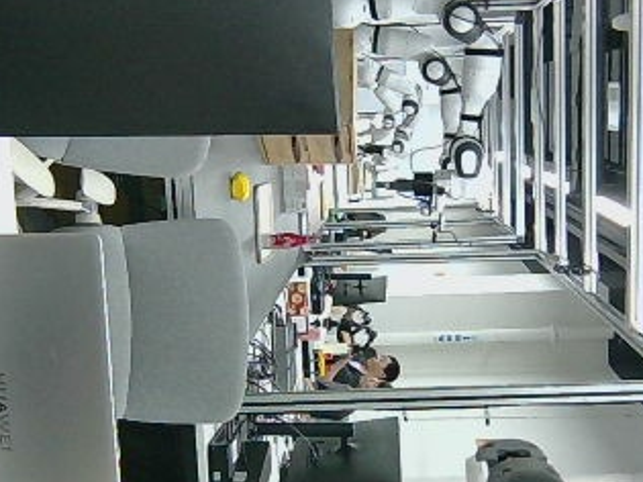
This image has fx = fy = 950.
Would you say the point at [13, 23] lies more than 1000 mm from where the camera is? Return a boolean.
false
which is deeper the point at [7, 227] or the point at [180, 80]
the point at [7, 227]
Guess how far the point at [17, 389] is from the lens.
~823 mm
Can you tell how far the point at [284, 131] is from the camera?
~747 mm
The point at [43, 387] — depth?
~818 mm
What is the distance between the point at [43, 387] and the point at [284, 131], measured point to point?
~307 mm
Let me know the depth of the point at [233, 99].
~725 mm
